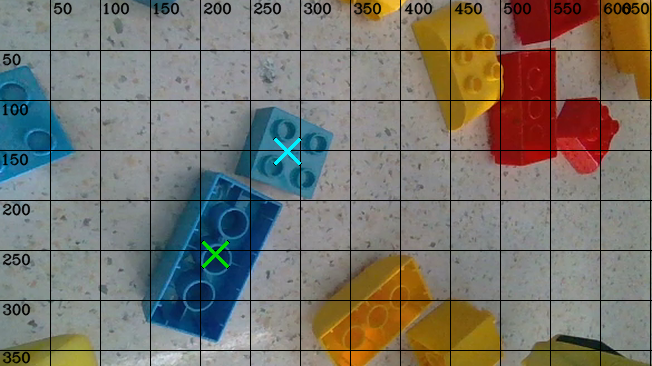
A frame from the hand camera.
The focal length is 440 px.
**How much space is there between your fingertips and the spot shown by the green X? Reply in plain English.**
Looks like 9.7 centimeters.

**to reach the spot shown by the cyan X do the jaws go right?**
No

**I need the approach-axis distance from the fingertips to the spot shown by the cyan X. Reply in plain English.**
Approx. 10.9 centimeters.

